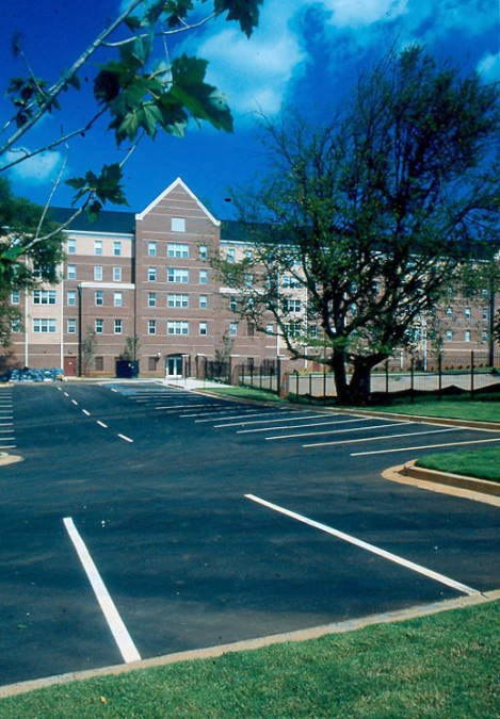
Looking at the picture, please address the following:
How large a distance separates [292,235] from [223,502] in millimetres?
20399

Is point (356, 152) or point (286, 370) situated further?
point (286, 370)

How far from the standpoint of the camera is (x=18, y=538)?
307 inches

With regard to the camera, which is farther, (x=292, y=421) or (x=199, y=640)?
(x=292, y=421)

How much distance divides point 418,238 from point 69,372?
4955 centimetres

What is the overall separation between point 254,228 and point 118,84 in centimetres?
2750

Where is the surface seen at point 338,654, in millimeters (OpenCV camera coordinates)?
(598, 1997, 4152)

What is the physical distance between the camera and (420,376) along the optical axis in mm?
42969

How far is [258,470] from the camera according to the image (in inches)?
499

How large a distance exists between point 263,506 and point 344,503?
125 centimetres

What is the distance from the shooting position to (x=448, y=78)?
2595 cm

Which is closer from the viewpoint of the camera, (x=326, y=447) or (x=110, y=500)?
(x=110, y=500)

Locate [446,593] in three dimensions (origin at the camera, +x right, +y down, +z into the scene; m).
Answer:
(1.76, 2.11, 5.52)

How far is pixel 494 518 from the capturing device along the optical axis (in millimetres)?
8320

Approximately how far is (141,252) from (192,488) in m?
58.2

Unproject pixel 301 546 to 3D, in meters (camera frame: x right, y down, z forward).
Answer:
(0.59, 2.16, 7.07)

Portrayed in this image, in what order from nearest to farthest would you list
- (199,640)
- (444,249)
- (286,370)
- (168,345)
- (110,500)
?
(199,640) < (110,500) < (444,249) < (286,370) < (168,345)

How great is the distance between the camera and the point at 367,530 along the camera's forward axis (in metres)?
7.70

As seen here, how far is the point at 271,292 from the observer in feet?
97.1

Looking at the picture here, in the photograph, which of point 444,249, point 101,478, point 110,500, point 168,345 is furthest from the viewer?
point 168,345

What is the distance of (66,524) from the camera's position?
8438 mm

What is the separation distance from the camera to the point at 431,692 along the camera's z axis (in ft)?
11.9

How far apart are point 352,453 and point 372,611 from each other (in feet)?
32.0
